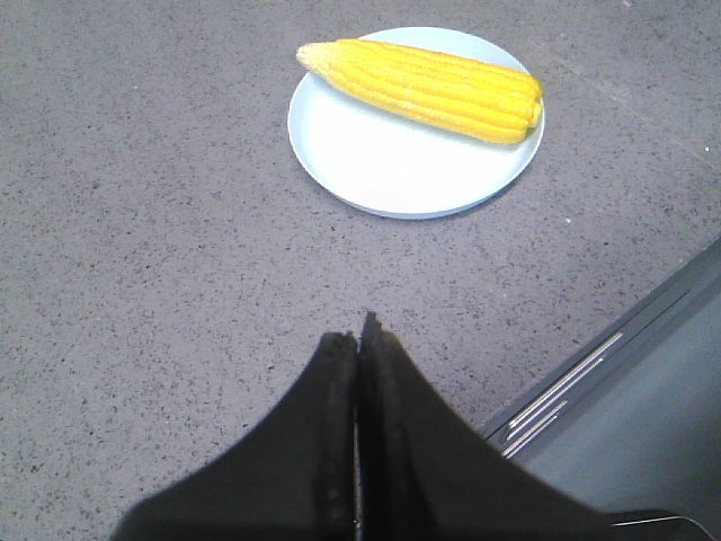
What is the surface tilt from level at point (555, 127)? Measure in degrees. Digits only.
0

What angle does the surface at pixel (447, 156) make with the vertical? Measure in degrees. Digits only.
89

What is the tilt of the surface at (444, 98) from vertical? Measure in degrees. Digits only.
37

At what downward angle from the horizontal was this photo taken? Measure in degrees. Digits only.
60

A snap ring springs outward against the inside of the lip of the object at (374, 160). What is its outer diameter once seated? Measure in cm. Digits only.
18

